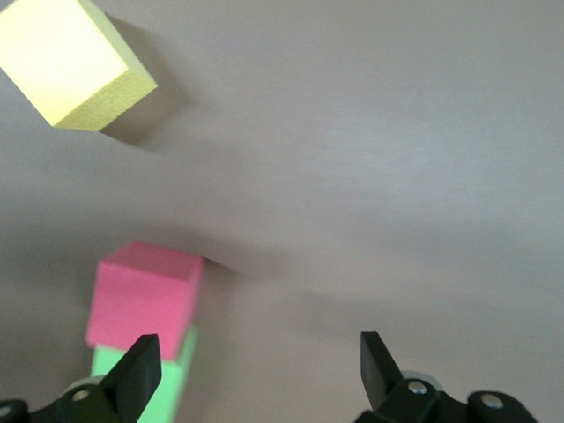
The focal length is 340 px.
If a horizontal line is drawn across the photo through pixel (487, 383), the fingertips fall above it.
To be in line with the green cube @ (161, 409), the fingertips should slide 0.073m to the left.
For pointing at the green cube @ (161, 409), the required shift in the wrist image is down.
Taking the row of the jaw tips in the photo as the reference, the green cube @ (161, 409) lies below it.
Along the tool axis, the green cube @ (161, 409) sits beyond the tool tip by 0.060m.
